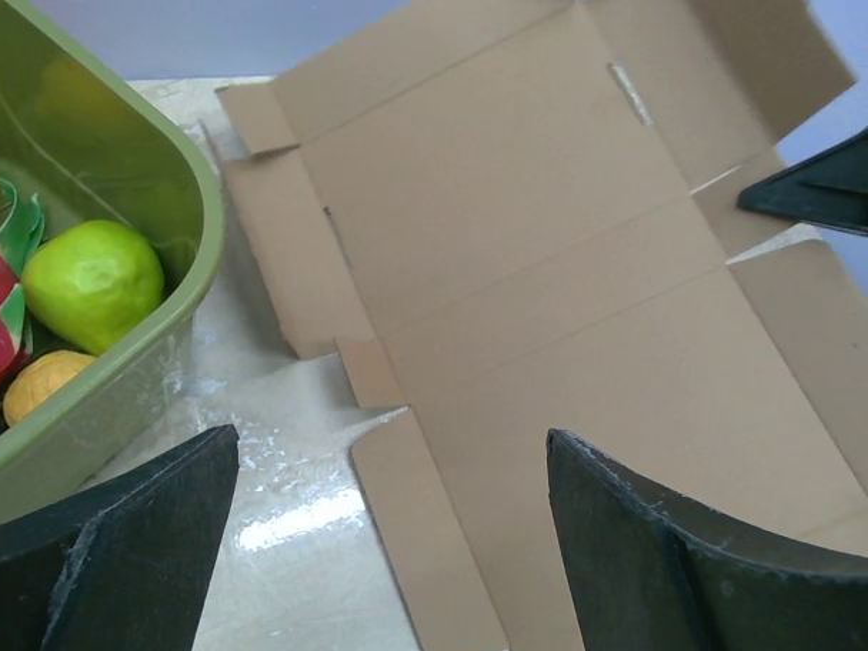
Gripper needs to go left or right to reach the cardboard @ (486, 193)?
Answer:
Right.
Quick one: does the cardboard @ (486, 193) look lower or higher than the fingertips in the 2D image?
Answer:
Higher.
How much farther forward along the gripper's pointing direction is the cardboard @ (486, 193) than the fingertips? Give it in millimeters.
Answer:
273 mm.
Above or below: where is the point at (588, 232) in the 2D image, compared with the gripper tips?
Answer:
Above.
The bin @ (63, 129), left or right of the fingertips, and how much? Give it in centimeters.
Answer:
Left 19.0 cm.
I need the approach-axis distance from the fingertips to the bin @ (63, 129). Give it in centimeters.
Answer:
21.6 cm.
